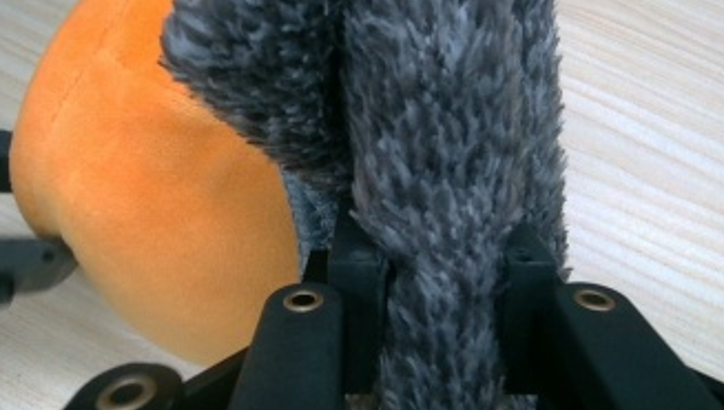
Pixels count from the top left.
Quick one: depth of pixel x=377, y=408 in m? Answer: Around 0.076 m
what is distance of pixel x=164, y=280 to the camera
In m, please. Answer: Around 0.104 m
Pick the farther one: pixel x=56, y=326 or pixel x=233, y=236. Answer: Pixel x=56, y=326
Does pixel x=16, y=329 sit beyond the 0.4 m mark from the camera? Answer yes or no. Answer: No
